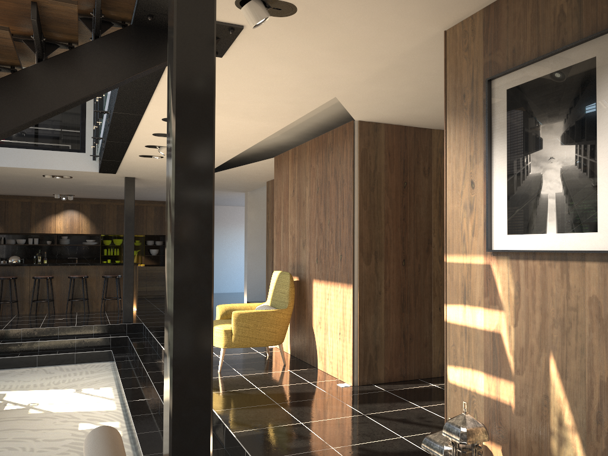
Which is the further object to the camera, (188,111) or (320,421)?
(320,421)

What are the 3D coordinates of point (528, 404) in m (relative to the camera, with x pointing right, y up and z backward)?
(1.08, -0.81, -2.53)

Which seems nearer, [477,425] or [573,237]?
[573,237]

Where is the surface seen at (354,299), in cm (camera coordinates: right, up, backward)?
(51, -65, -535)

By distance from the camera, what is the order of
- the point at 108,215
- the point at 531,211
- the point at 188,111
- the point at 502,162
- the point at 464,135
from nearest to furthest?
the point at 188,111, the point at 531,211, the point at 502,162, the point at 464,135, the point at 108,215

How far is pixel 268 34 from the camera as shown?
3219 millimetres

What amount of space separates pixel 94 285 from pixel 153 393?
19.9 ft

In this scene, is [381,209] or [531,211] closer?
[531,211]

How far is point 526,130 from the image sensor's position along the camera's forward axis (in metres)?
2.53

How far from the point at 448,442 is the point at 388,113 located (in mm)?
3278

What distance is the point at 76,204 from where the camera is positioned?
1390 centimetres

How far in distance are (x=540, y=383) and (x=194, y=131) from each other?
1.95m

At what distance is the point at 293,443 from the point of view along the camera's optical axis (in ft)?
12.3

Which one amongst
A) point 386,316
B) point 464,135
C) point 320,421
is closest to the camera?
point 464,135

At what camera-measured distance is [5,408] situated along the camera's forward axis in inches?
247

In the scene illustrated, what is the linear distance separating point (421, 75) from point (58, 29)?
8.18ft

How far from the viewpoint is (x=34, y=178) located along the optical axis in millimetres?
10035

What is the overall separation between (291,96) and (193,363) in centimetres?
293

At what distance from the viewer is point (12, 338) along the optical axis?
29.0ft

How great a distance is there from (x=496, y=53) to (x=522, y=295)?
1.26m

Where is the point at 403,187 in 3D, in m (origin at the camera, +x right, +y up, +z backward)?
(1.05, 0.50, -5.56)

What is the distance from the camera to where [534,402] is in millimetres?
2497

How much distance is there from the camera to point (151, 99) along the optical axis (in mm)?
4651
